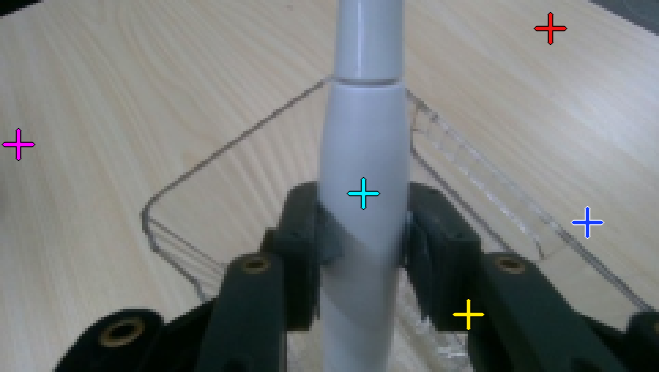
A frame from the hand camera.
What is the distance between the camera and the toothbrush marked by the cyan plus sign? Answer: 8 cm
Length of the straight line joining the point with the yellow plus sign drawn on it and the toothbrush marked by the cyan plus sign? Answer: 4 cm
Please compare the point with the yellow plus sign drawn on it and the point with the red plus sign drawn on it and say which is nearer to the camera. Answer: the point with the yellow plus sign drawn on it
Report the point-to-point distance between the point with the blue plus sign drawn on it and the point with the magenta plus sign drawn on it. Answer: 41 cm
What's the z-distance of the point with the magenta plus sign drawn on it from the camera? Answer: 27 cm
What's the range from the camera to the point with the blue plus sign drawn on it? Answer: 20 cm
